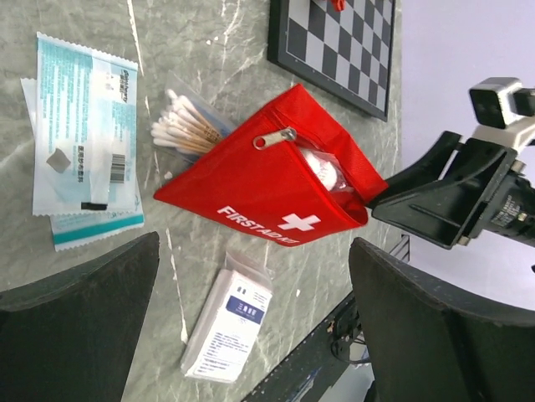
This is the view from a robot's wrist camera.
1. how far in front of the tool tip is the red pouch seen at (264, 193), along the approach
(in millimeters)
About 83 mm.
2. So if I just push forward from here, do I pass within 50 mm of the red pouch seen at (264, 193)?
no
